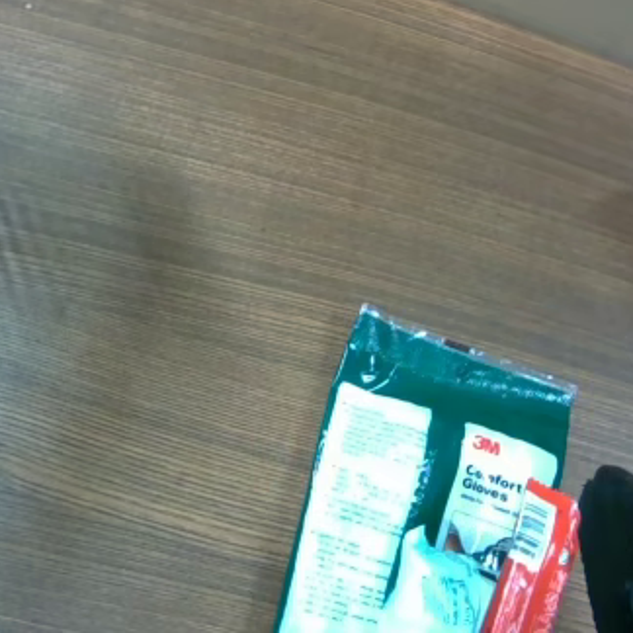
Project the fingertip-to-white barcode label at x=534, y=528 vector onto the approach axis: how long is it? I'd say 17.2cm.
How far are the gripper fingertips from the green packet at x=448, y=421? Approximately 27.4cm.
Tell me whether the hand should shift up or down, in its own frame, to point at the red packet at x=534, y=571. In gripper coordinates, the vertical direction toward the red packet at x=534, y=571 is down.
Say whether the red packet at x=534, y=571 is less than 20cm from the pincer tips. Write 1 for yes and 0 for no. 0
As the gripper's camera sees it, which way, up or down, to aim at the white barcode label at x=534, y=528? It has to go down to point at the white barcode label at x=534, y=528.
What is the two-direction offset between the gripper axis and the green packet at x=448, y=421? The alignment correction needed for the green packet at x=448, y=421 in gripper coordinates is 10.7cm to the right and 14.7cm down.
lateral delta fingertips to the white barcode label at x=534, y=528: 15.1cm to the right, approximately.
